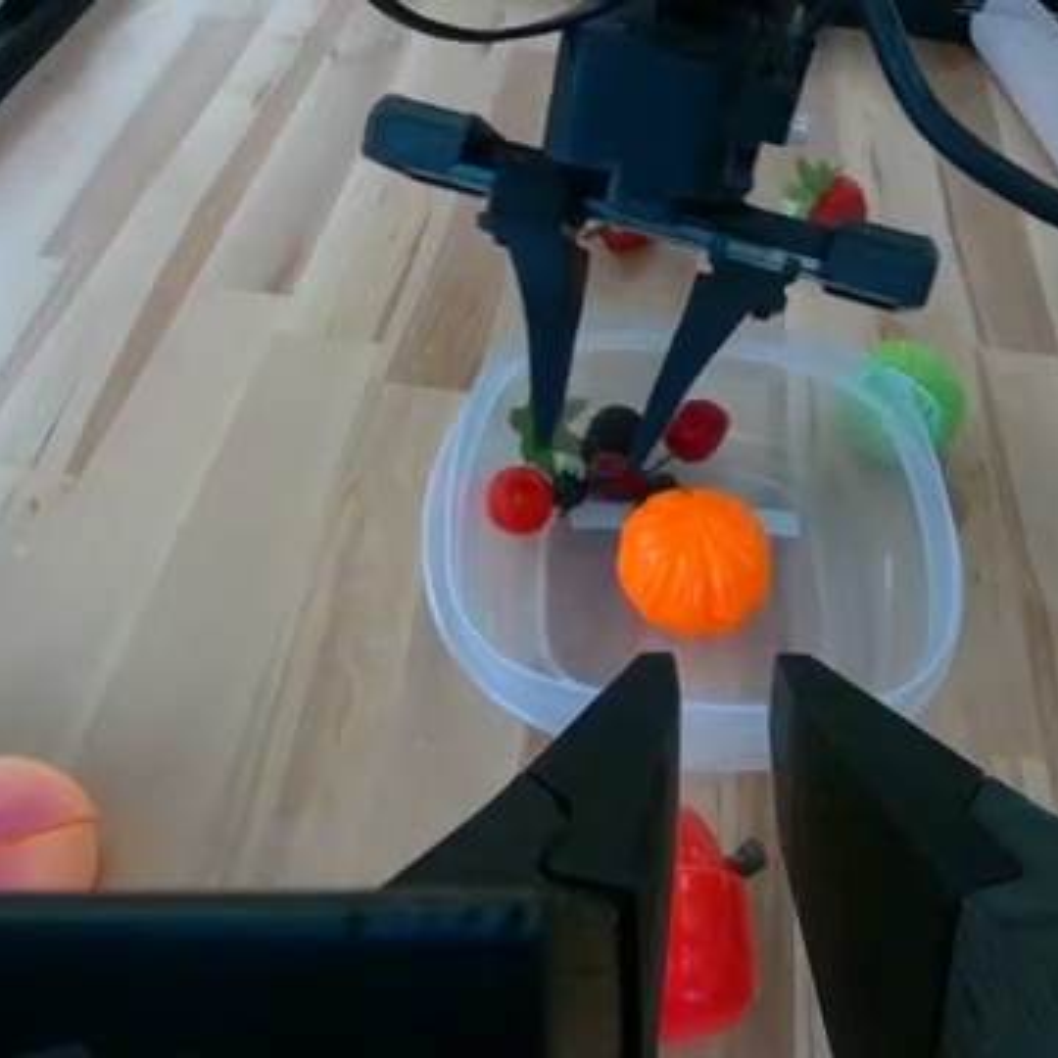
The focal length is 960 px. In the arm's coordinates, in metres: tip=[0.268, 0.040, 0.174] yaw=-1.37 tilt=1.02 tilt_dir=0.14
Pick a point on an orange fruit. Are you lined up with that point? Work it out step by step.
Orange fruit: at (692, 559)
Going straight down, the gripper lands at: (626, 1040)
Error right in the image ~ 0.017 m
Error up in the image ~ 0.136 m
Image right, in the arm's axes = (cos(yaw), sin(yaw)) = (cos(-1.37), sin(-1.37)) = (0.199, -0.980)
Image up, in the arm's axes = (-sin(yaw), cos(yaw)) = (0.980, 0.199)
Move = error right * image right + error up * image up = 0.017 * (0.199, -0.980) + 0.136 * (0.980, 0.199) = (0.137, 0.010) m
Goal = tip + move = (0.268, 0.040) + (0.137, 0.010) = (0.405, 0.050) m
Length of the move = sqrt(0.137**2 + 0.010**2) = 0.137 m
Lined up (within 0.02 m)? 0.137 >= 0.02, so no
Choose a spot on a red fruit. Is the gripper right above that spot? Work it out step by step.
Red fruit: at (706, 912)
Going straight down, the gripper lands at: (626, 1040)
Error right in the image ~ 0.019 m
Error up in the image ~ 0.026 m
Image right, in the arm's axes = (cos(yaw), sin(yaw)) = (cos(-1.37), sin(-1.37)) = (0.199, -0.980)
Image up, in the arm's axes = (-sin(yaw), cos(yaw)) = (0.980, 0.199)
Move = error right * image right + error up * image up = 0.019 * (0.199, -0.980) + 0.026 * (0.980, 0.199) = (0.029, -0.013) m
Goal = tip + move = (0.268, 0.040) + (0.029, -0.013) = (0.297, 0.027) m
Length of the move = sqrt(0.029**2 + (-0.013)**2) = 0.032 m
Lined up (within 0.02 m)? 0.032 >= 0.02, so no
